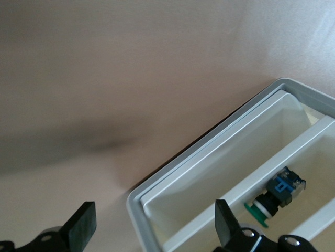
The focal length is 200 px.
(1) how far apart the point at 232,94 and the green-capped button at 268,202
Roughly is fine.
Solution: 15 centimetres.
(2) Taking 50 centimetres as the threshold, is the green-capped button at 268,202 beyond it from the camera? Return a boolean.
Solution: False
(3) I'd like to know how much farther the point at 192,88 is than the point at 153,40 from where the camera is. Roughly is fine.
Solution: 5 centimetres.
(4) Which one's nearer, the point at 232,94 or the point at 57,15?
Solution: The point at 57,15.
